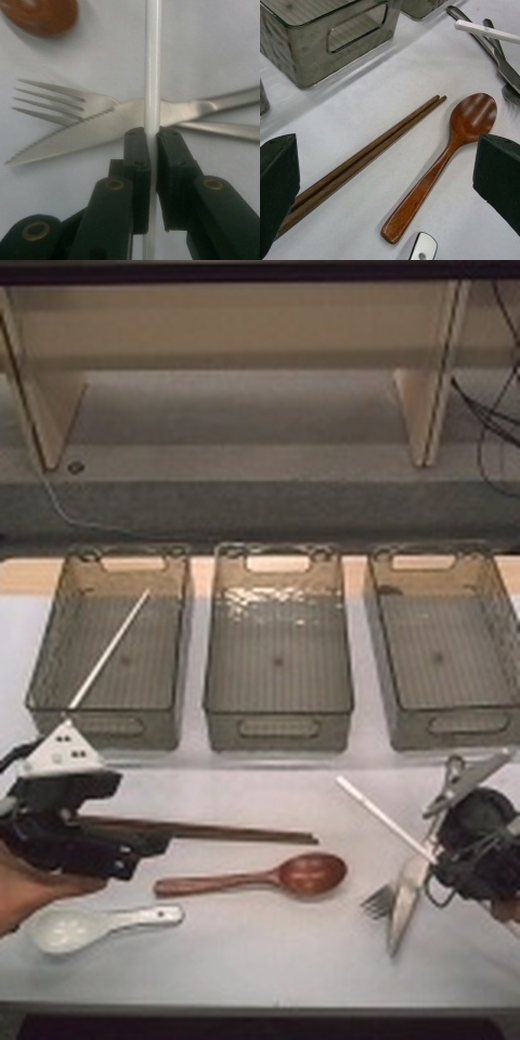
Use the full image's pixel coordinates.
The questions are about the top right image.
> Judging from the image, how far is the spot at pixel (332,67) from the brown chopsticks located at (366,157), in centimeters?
10.7 centimeters.
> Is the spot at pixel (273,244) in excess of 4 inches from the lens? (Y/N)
Y.
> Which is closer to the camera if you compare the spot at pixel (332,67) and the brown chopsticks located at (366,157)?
The brown chopsticks located at (366,157).
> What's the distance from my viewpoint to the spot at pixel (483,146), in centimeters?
9.4 centimeters.
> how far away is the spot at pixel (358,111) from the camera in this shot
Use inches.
9.5 inches.
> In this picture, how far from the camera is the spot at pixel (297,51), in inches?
7.8 inches.
